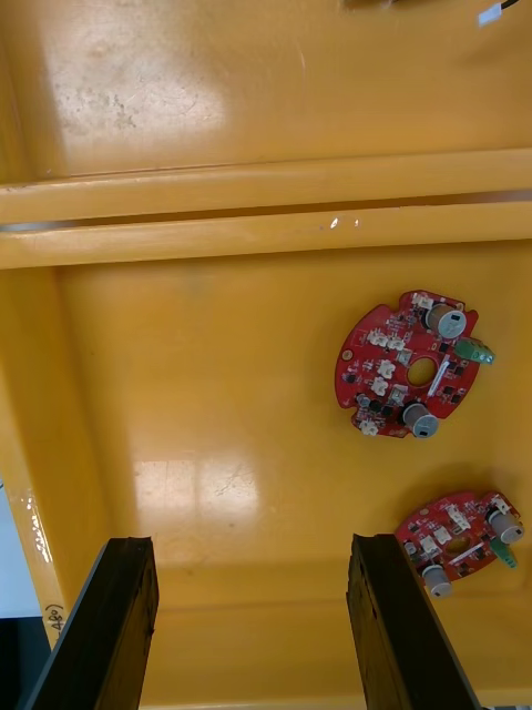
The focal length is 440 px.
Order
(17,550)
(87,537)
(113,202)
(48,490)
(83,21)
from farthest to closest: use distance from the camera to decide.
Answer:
1. (17,550)
2. (87,537)
3. (48,490)
4. (83,21)
5. (113,202)

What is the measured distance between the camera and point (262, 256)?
242mm

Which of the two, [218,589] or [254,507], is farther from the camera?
[218,589]

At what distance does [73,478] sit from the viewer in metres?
0.27

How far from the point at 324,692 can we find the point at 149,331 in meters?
0.26

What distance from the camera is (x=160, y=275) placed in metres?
0.24

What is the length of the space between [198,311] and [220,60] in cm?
12.8

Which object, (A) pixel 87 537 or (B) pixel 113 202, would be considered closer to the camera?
(B) pixel 113 202

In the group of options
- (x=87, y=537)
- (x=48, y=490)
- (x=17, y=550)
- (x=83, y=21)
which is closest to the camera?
(x=83, y=21)

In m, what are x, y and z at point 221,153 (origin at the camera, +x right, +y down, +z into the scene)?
(-0.018, -0.099, 0.226)

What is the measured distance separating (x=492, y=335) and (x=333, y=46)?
181 millimetres

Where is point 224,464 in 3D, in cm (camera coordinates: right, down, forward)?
(-2.0, 7.9, 28.6)

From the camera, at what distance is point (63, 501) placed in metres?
0.25

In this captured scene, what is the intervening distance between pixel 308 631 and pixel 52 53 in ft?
1.27

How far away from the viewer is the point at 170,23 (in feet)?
0.68

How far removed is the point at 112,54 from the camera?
21.1 cm

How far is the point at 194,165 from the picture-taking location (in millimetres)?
228

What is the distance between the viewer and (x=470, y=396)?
271 millimetres

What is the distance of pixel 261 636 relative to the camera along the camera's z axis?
309 mm

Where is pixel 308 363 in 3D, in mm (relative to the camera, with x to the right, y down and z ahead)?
(32, 11, 263)

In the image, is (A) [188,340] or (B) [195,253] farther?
(A) [188,340]

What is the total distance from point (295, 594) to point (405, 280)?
24.2 cm

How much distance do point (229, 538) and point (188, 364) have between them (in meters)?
0.13
